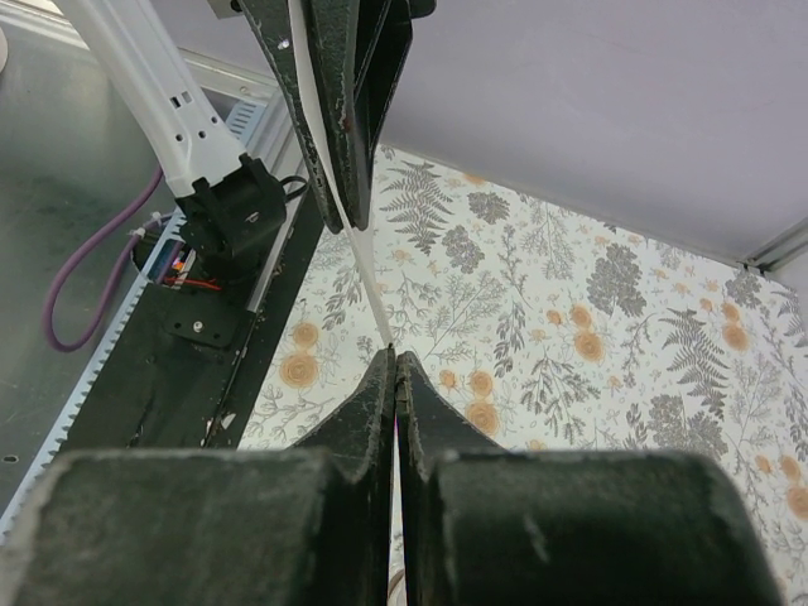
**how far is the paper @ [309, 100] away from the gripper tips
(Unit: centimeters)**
7.8 centimeters

